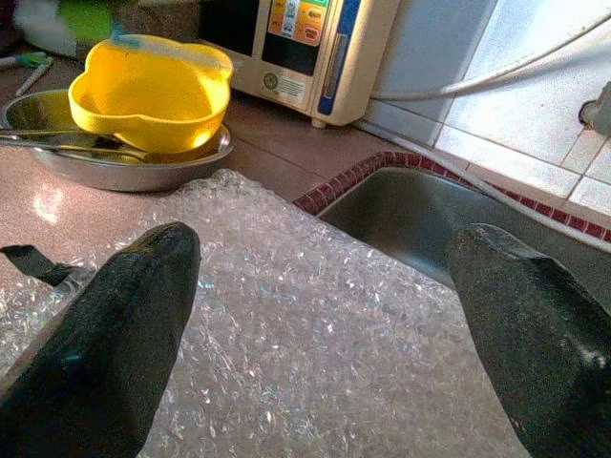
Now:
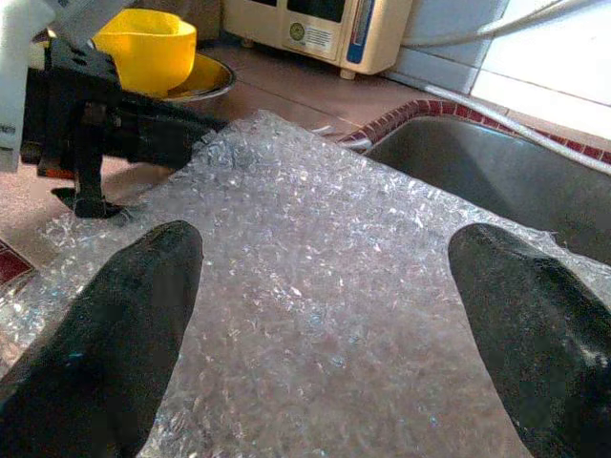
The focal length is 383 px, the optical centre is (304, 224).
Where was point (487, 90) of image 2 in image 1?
[449, 144]
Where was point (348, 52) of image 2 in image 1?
[319, 104]
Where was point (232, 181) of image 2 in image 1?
hidden
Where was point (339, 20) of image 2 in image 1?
[311, 74]
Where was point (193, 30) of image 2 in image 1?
hidden
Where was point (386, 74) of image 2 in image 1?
[355, 124]
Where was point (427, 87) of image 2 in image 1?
[394, 138]
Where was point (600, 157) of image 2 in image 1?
[550, 215]
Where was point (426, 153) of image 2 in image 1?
[391, 202]
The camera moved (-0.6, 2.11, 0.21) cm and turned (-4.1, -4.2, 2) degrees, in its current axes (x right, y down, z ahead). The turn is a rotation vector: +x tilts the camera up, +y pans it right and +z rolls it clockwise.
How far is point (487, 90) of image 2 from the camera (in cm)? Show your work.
In image 1: (449, 144)
Lens distortion: small
Corrected for the turn = (449, 144) rotated by (4.1, 4.2, -2) degrees = (482, 106)
Shift in y = 106 − 90 = 16 px
Pixels from centre = 106 − 224 = -118 px
Depth = (focal length × move down − pixels from centre × move ahead) ÷ shift = (383 × 2.11 − (-118) × 0.21) ÷ 16 = (808.13 − (-24.78)) ÷ 16 = 832.91 ÷ 16 = 52.1 cm
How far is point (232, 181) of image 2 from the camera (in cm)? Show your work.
In image 1: hidden, so can't triangulate
Estimated depth ≈ 18.2 cm
